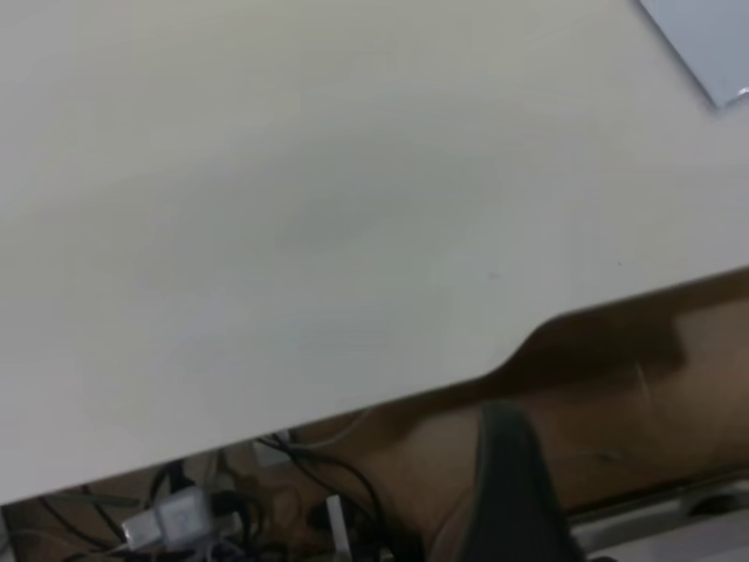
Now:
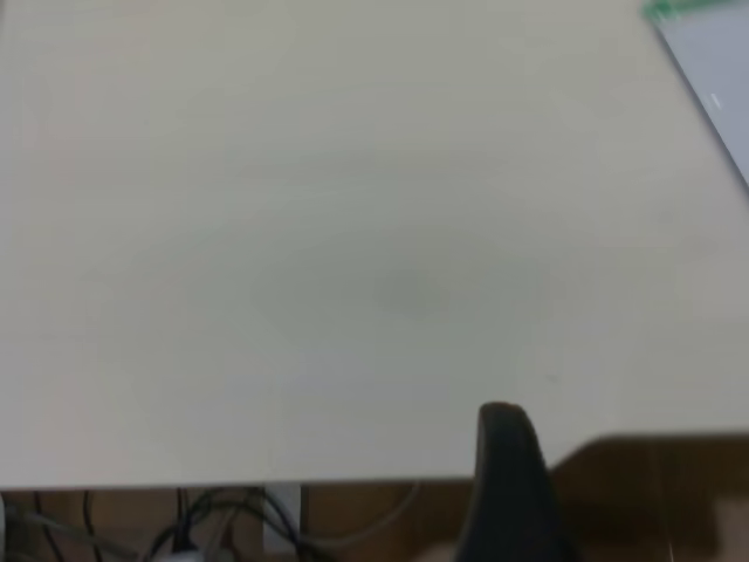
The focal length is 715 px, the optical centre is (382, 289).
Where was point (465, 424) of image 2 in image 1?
[416, 339]
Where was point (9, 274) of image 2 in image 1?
out of view
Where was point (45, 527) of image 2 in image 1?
[40, 498]
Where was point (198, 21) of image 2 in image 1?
out of view
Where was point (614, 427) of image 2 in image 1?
[562, 307]
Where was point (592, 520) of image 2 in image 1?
[562, 363]
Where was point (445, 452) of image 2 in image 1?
[402, 371]
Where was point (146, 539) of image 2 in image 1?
[144, 484]
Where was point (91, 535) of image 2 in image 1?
[89, 494]
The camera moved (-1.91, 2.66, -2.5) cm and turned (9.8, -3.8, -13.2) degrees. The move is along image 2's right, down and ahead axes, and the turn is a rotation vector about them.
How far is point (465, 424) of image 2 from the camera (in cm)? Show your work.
Match in image 1: (416, 339)
Lens distortion: small
Corrected for the turn = (416, 339) rotated by (-9.8, 3.8, 13.2) degrees = (438, 476)
Parallax in y = 476 - 424 = 52 px
Pixels from centre = 476 - 289 = 187 px
Depth = (focal length · move down - pixels from centre · move ahead) / parallax = (715 · 2.66 - 187 · (-2.5)) / 52 = (1901.9 - (-467.5)) / 52 = 2369.4 / 52 = 45.6 cm
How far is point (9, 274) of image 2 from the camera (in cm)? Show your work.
Match in image 1: out of view, so can't triangulate
Depth by eye ≈ 51.2 cm
